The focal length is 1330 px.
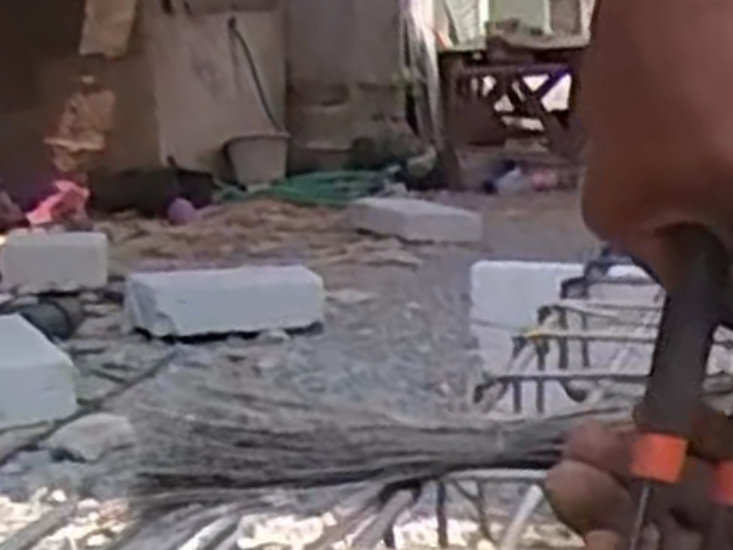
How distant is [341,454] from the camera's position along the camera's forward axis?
2.342 feet

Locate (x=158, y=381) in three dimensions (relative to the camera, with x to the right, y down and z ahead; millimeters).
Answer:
(-278, 142, 1764)

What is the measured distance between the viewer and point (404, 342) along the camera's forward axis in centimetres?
196.8

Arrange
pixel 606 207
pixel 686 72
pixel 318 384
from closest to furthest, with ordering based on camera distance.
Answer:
pixel 686 72 < pixel 606 207 < pixel 318 384

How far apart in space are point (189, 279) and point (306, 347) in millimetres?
229

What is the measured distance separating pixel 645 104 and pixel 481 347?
102.7 centimetres

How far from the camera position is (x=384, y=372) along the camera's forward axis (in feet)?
5.83

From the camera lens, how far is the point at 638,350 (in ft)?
3.21

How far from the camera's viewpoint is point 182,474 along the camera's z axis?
719 millimetres

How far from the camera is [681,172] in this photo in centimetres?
35.9

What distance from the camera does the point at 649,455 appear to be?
36.7cm

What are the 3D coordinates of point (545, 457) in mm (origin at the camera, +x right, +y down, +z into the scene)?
(95, 97, 707)

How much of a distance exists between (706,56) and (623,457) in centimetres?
11.9

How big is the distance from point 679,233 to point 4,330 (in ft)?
4.74

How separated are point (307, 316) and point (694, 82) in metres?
1.68

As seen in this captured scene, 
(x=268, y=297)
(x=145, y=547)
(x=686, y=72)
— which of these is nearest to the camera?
(x=686, y=72)

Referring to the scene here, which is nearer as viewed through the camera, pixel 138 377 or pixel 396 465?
pixel 396 465

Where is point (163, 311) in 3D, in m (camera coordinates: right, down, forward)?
(-0.306, 0.055, 1.995)

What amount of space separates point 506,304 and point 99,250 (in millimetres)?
1340

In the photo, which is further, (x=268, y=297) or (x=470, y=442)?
(x=268, y=297)

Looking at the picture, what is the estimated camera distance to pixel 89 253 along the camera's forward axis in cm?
250.4

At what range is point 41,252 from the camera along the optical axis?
94.64 inches

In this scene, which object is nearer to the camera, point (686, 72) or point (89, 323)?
point (686, 72)
